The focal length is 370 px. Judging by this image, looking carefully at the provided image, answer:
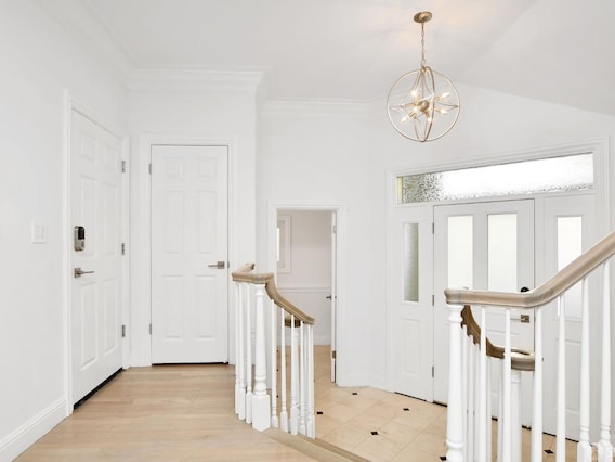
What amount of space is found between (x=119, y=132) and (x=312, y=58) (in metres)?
1.79

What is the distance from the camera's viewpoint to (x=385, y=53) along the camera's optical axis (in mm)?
3150

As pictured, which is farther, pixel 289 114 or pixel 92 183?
pixel 289 114

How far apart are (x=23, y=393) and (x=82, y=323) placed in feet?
2.16

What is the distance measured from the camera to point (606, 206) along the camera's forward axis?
293cm

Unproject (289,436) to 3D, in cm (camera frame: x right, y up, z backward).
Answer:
(-10, -118, -211)

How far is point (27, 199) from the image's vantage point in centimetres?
206

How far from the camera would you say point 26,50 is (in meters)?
2.06

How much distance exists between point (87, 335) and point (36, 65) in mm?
1782

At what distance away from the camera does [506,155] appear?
3429 mm

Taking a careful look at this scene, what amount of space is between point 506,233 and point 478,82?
1475 millimetres

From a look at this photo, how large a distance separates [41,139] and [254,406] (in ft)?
6.60

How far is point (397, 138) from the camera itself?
4141 mm

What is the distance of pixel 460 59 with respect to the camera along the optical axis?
3.24 m

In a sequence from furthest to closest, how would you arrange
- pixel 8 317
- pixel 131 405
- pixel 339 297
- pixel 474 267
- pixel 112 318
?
pixel 339 297 > pixel 474 267 > pixel 112 318 > pixel 131 405 > pixel 8 317

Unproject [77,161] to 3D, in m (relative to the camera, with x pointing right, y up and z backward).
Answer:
(-1.58, 0.48, -2.56)

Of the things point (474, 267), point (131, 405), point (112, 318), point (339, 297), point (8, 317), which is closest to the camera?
point (8, 317)

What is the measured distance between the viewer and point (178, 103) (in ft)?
11.2

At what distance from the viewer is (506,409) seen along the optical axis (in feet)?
4.53

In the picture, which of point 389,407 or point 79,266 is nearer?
point 79,266

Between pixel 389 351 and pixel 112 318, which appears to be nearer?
pixel 112 318

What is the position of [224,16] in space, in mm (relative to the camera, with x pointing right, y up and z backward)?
(-587, 1521, -2622)

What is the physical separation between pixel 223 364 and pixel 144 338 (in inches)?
29.1
